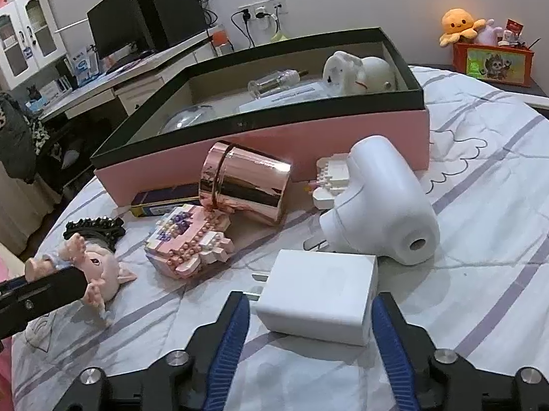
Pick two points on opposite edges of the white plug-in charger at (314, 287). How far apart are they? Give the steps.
Physical size ≈ 4.1 cm
Endpoints: (310, 339), (318, 251)
Size in pixels = √((318 − 310)² + (339 − 251)²) = 88 px
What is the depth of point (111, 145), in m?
0.250
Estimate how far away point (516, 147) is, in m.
0.197
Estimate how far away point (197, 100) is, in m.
0.402
